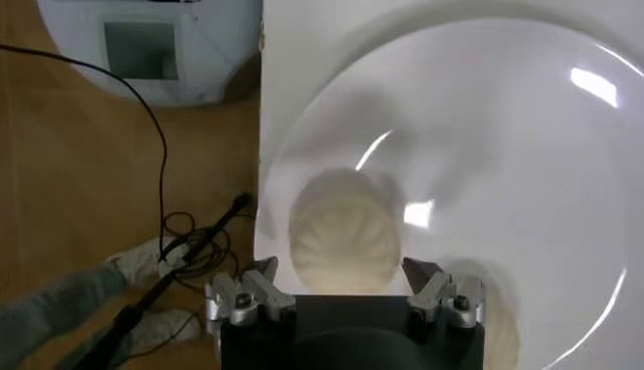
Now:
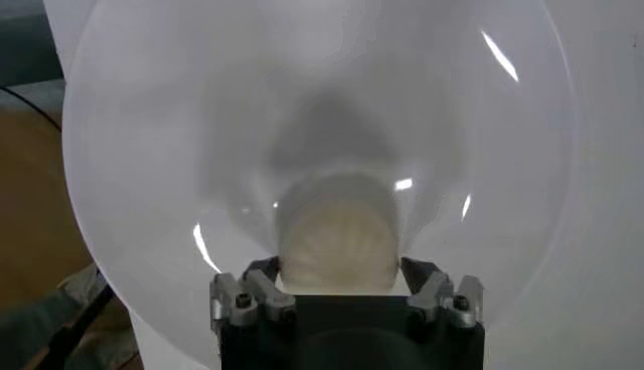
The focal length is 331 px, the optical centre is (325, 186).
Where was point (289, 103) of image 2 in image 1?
[446, 187]
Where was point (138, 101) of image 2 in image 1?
[324, 163]
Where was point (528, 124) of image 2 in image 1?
out of view
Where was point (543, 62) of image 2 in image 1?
out of view
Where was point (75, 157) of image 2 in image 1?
[267, 202]
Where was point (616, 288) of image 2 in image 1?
out of view
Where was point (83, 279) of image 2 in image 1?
[133, 257]
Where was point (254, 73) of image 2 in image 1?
[423, 158]
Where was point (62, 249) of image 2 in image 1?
[121, 225]
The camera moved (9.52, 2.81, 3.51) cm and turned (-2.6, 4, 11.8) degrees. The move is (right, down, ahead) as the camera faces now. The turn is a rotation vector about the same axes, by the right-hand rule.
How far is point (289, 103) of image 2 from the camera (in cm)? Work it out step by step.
Same point in image 1: (446, 187)
Lens distortion: small
With the camera's turn undone = (446, 187) rotated by (2.6, -4, -11.8) degrees = (417, 150)
Disparity in x = 417 - 289 = 128 px
Pixels from centre = 417 - 325 = 92 px
Depth = (focal length * move right - pixels from centre * move ahead) / disparity = (331 * 9.52 - 92 * 3.51) / 128 = (3151.12 - 322.92) / 128 = 2828.2 / 128 = 22.1 cm
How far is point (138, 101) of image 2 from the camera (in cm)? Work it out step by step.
Same point in image 1: (324, 163)
Lens distortion: small
With the camera's turn undone = (324, 163) rotated by (2.6, -4, -11.8) degrees = (295, 151)
Disparity in x = 295 - 138 = 157 px
Pixels from centre = 295 - 325 = -30 px
Depth = (focal length * move right - pixels from centre * move ahead) / disparity = (331 * 9.52 - (-30) * 3.51) / 157 = (3151.12 - (-105.3)) / 157 = 3256.42 / 157 = 20.7 cm
